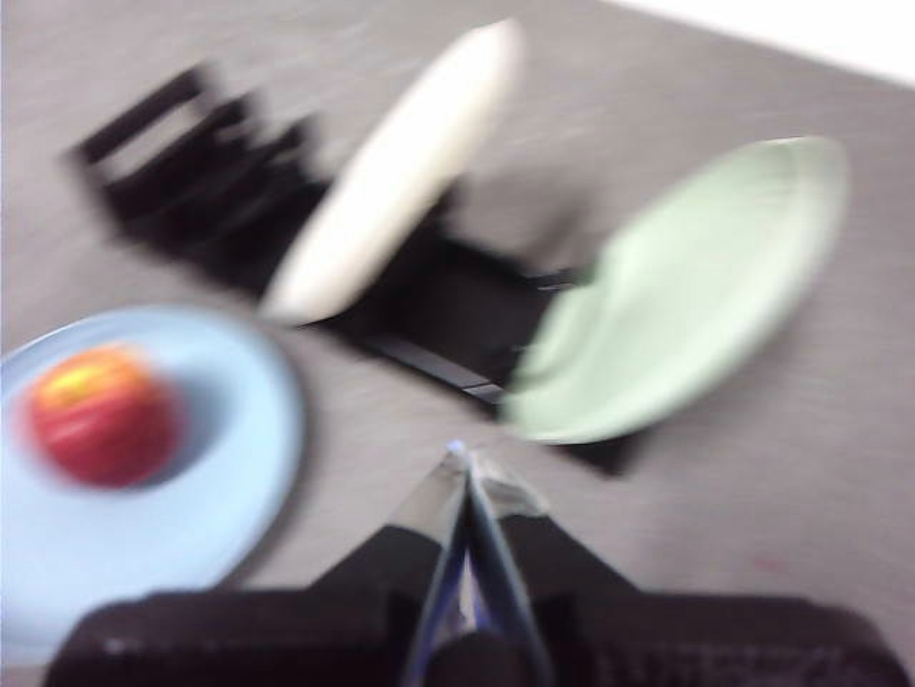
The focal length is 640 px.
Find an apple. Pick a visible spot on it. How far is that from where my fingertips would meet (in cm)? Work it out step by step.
Where the fingertips would meet: at (468, 465), depth ≈ 13.4 cm
Apple: at (103, 414), depth ≈ 31.2 cm
Forward = object depth - fingertip depth = 31.2 - 13.4 = 17.8 cm
Right of the fingertips ≈ -17.6 cm
Down from the fingertips ≈ 0.9 cm
Straight-line distance = √(forward² + right² + down²) = √(17.8² + (-17.6)² + 0.9²) = 25.0 cm
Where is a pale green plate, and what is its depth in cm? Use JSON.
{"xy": [709, 268], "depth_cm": 34.7}
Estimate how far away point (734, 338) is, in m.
0.260
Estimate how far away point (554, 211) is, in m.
0.513
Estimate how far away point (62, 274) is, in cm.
45.3
